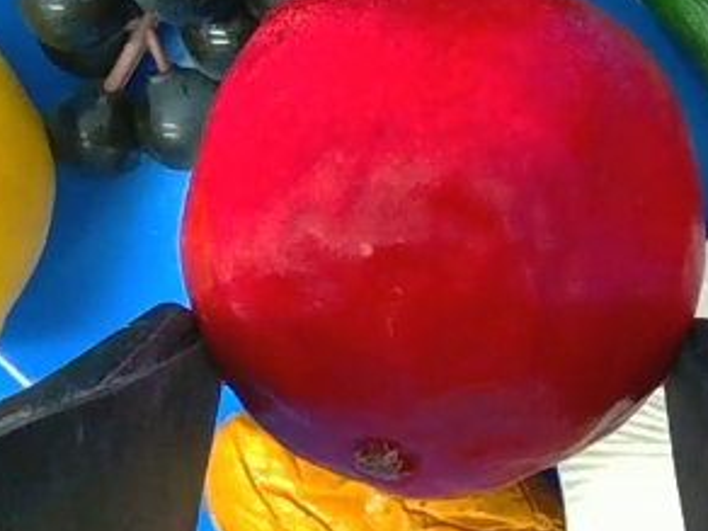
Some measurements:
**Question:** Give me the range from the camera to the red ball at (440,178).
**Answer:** 10.3 centimeters

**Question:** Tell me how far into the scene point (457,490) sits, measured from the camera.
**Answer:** 12.4 centimeters

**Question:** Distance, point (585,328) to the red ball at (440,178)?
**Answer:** 2.2 centimeters

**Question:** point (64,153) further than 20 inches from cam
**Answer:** no

